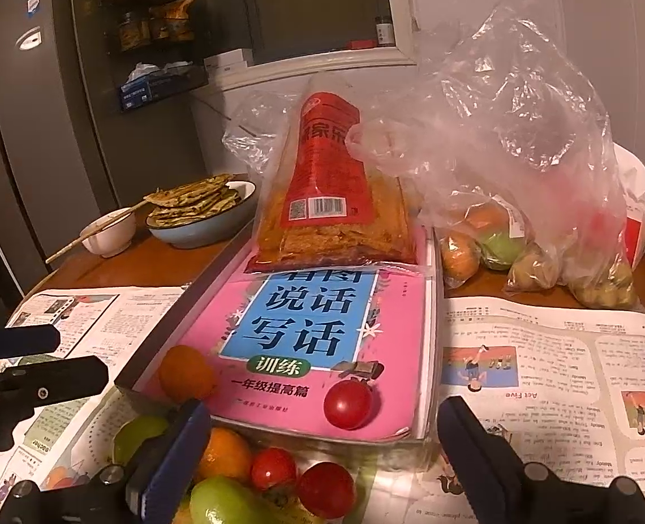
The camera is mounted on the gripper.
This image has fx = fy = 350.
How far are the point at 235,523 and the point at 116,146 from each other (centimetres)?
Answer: Approximately 110.2 cm.
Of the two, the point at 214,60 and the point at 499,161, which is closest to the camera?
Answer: The point at 499,161 is nearer the lens.
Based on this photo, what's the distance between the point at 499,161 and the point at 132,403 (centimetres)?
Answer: That's roughly 35.5 cm.
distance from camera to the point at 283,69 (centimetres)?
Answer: Depth: 120.4 cm.
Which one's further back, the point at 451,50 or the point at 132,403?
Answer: The point at 451,50 is more distant.
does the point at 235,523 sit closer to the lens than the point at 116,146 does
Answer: Yes
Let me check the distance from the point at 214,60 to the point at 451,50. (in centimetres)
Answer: Somewhere around 126.8 cm.
